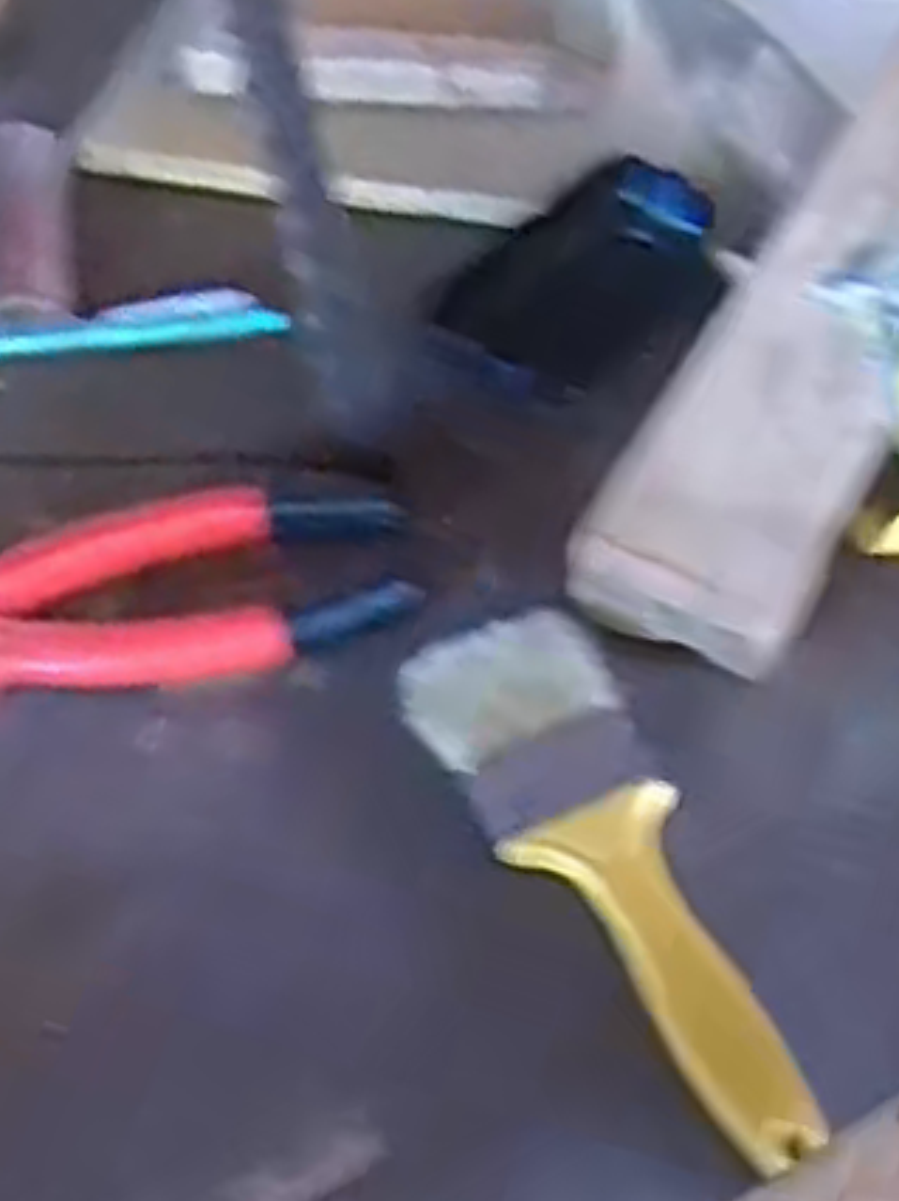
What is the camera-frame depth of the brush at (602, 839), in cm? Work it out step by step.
Edge pixels: (465, 629), (818, 1145)
Actual span across the view ≈ 15.8 cm
Span in the image = √((818 - 465)² + (1145 - 629)²) = 625 px
Focal length ≈ 1680 px
Distance from the camera = focal length · actual span / span in the image = 1680 · 15.8 / 625 = 42.5 cm
